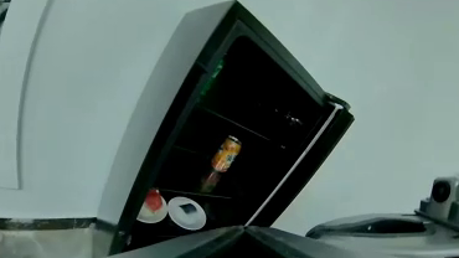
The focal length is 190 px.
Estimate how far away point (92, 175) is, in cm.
54.8
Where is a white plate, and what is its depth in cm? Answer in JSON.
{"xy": [192, 220], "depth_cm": 58.3}
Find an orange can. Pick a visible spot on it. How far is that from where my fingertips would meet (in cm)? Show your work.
Where the fingertips would meet: pixel (252, 223), depth ≈ 11.0 cm
Orange can: pixel (231, 145), depth ≈ 55.6 cm
Ahead = object depth - fingertip depth = 55.6 - 11.0 = 44.6 cm
Right of the fingertips ≈ -3.1 cm
Down from the fingertips ≈ -3.0 cm
Total distance = sqrt(ahead^2 + right^2 + down^2) = sqrt(44.6^2 + (-3.1)^2 + (-3.0)^2) = 44.8 cm
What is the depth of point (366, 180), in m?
0.64
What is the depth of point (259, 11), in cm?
56.0
